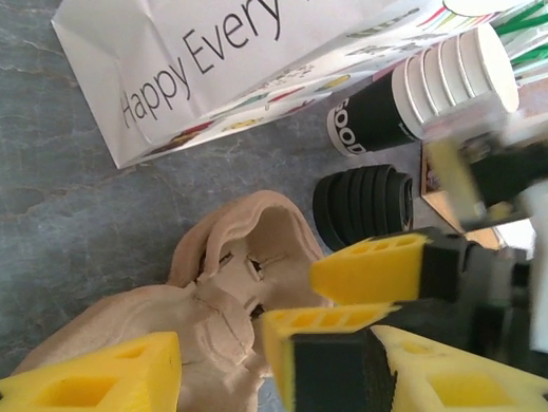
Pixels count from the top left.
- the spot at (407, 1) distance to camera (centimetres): 14.6
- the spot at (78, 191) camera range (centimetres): 26.6
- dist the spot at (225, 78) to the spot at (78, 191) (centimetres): 13.6
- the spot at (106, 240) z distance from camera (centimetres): 27.3
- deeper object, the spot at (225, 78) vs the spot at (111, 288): spot at (111, 288)
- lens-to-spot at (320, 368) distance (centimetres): 14.4
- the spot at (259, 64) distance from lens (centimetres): 18.1
